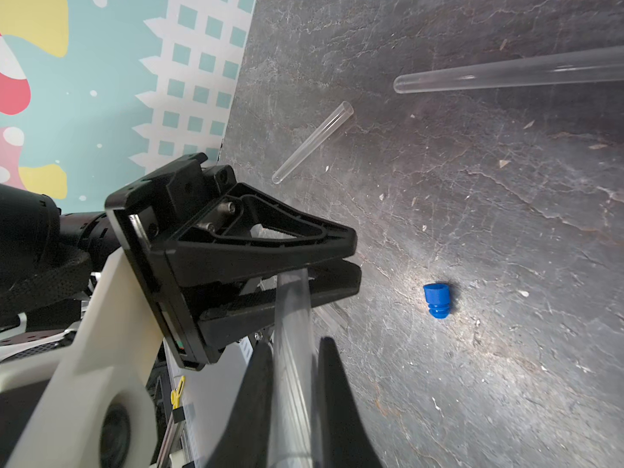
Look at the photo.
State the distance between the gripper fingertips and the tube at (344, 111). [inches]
The tube at (344, 111) lies roughly 10.0 in from the fingertips.

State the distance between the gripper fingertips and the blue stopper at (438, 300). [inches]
The blue stopper at (438, 300) lies roughly 6.1 in from the fingertips.

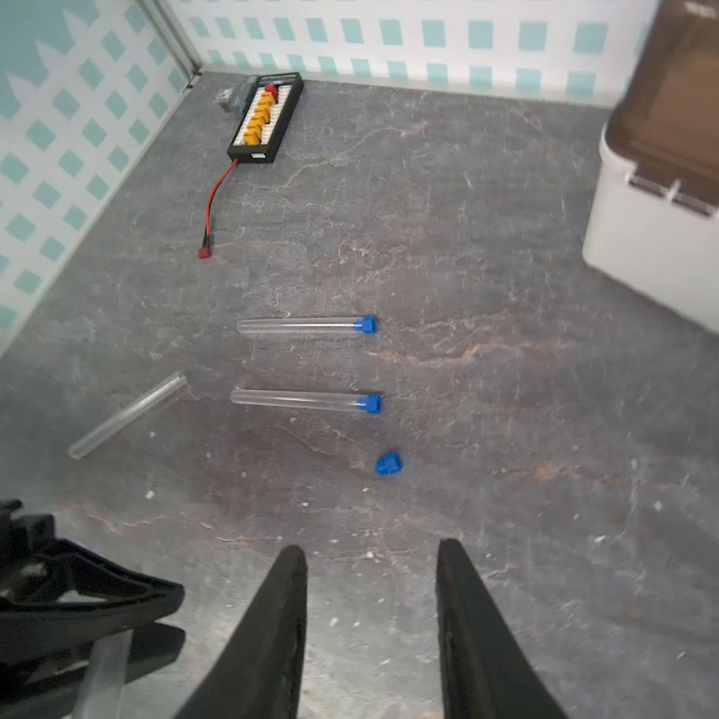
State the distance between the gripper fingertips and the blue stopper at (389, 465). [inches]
The blue stopper at (389, 465) lies roughly 10.1 in from the fingertips.

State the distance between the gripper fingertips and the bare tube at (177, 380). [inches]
The bare tube at (177, 380) lies roughly 16.6 in from the fingertips.

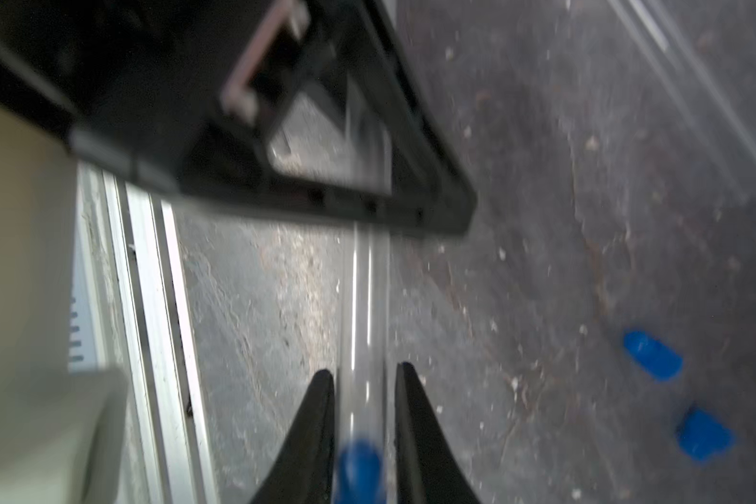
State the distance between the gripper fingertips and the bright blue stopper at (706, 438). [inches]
The bright blue stopper at (706, 438) lies roughly 7.6 in from the fingertips.

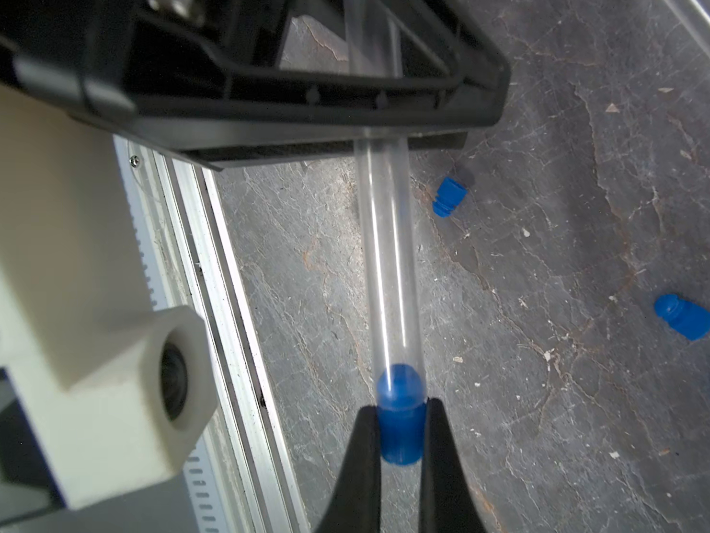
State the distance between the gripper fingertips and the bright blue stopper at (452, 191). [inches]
The bright blue stopper at (452, 191) lies roughly 5.3 in from the fingertips.

